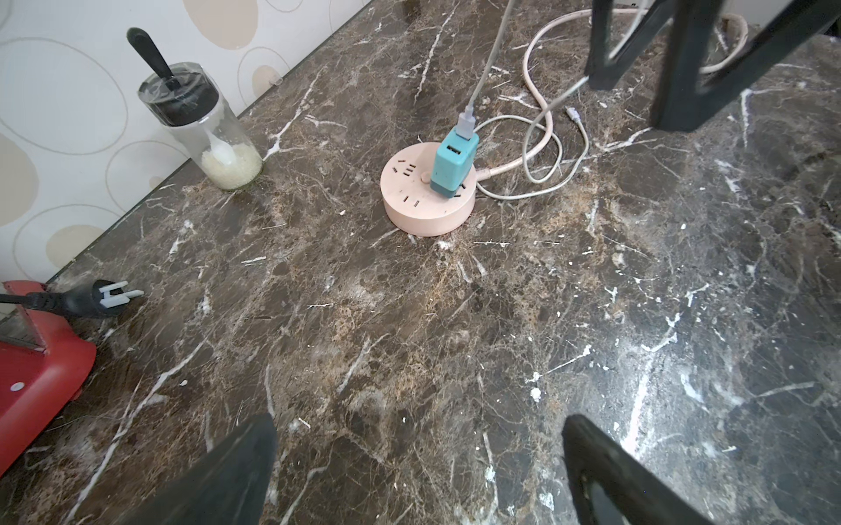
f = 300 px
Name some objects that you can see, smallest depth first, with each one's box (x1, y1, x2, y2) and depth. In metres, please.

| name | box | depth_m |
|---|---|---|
| teal USB charger | [431, 126, 479, 198] | 0.246 |
| black power plug | [0, 280, 144, 318] | 0.275 |
| glass seasoning jar | [138, 62, 263, 190] | 0.285 |
| pink round power strip | [380, 142, 477, 237] | 0.293 |

